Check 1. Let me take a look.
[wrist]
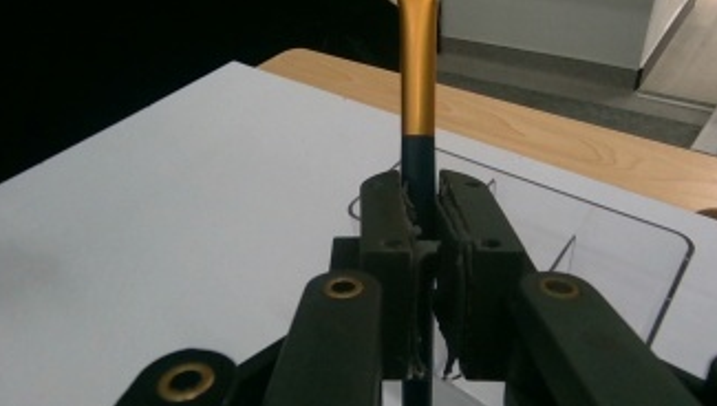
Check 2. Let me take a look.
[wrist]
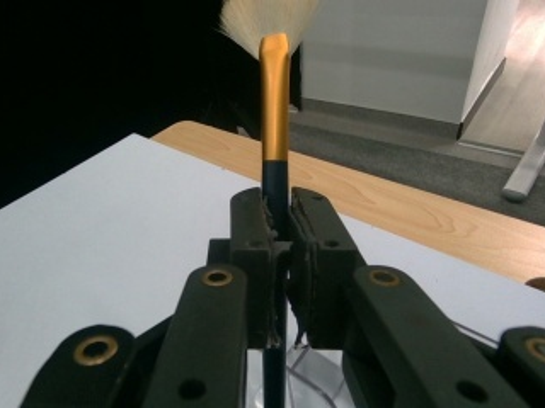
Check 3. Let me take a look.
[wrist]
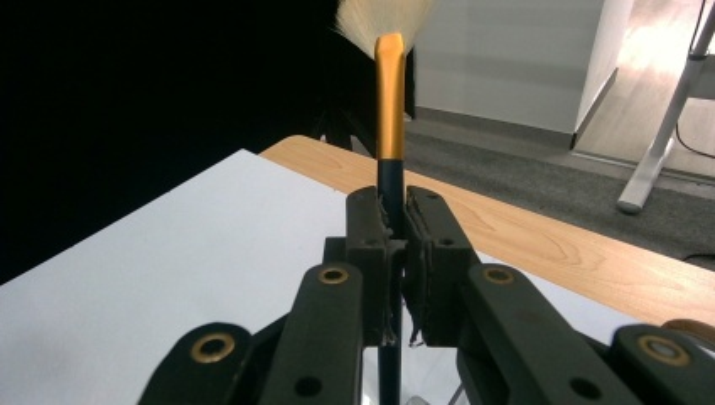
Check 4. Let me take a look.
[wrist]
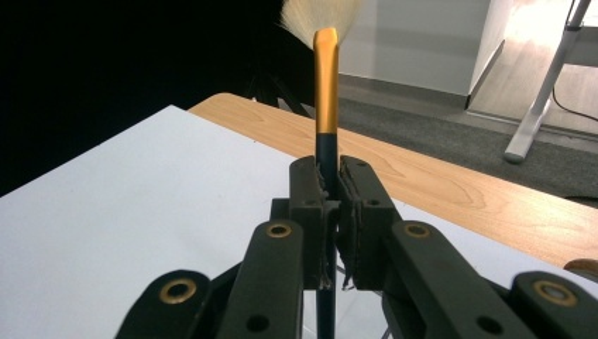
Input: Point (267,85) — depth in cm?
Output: I'd say 142.9 cm.
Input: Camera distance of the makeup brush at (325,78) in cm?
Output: That's 9.2 cm.
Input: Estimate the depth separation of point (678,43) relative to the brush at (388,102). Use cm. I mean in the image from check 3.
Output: I'd say 216.2 cm.
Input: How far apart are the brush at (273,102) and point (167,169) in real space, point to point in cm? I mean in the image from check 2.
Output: That's roughly 40.6 cm.
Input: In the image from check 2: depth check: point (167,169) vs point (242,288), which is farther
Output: Point (167,169) is deeper.
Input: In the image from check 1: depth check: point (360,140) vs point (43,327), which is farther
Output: Point (360,140), I'd say.
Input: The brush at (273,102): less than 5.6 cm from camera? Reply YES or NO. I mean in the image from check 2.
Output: NO
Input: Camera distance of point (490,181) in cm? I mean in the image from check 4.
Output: I'd estimate 31.9 cm.
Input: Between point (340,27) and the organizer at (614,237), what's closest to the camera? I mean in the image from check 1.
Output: Closer: the organizer at (614,237)
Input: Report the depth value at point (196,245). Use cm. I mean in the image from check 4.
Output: That's 27.9 cm.
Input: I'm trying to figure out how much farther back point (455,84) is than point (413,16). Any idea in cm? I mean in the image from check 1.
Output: Around 168.7 cm, I think.
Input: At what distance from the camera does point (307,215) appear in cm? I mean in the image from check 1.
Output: Around 37.3 cm.
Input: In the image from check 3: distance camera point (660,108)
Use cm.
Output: 170.5 cm from the camera.
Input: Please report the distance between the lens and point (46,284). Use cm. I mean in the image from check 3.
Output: 38.1 cm or so.
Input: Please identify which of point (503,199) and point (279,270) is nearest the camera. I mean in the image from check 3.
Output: It looks like point (279,270) is nearer.
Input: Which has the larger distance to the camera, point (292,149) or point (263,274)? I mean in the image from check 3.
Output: It's point (292,149).
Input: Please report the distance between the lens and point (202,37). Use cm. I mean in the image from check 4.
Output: That's 107.6 cm.
